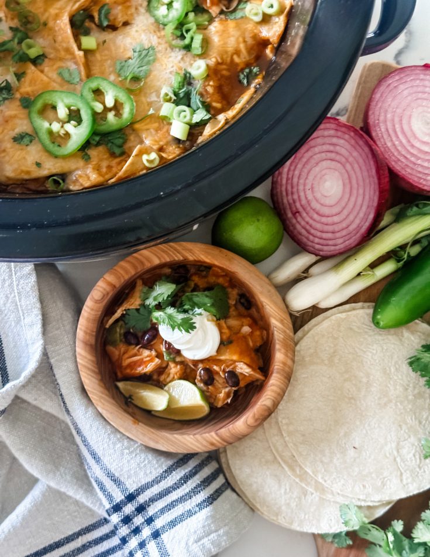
the flour tortilla at (281,489) distance from lens: 615 mm.
depth of the wooden bowl at (218,418): 593 mm.
Distance (the wooden bowl at (218,418), point (365,194)): 192 mm.
viewer distance to the whole lime at (248,229): 588 mm.
camera-to-halved red onion at (332,190) distance: 614 mm.
